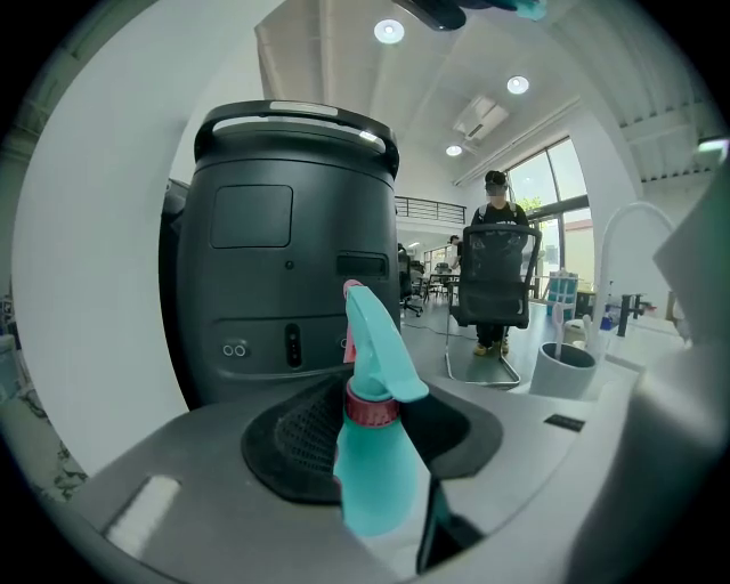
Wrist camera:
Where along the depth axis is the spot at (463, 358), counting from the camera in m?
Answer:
1.32
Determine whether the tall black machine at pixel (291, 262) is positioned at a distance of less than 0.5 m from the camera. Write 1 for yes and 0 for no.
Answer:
1
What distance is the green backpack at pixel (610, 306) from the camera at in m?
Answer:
Not in this picture
